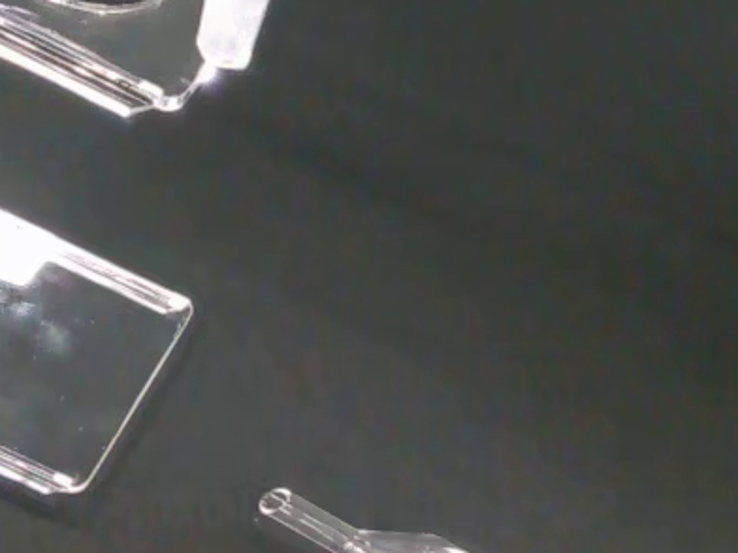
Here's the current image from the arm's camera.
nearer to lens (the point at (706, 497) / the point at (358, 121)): The point at (706, 497).
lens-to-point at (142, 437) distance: 42.5 cm.
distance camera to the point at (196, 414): 43.7 cm.
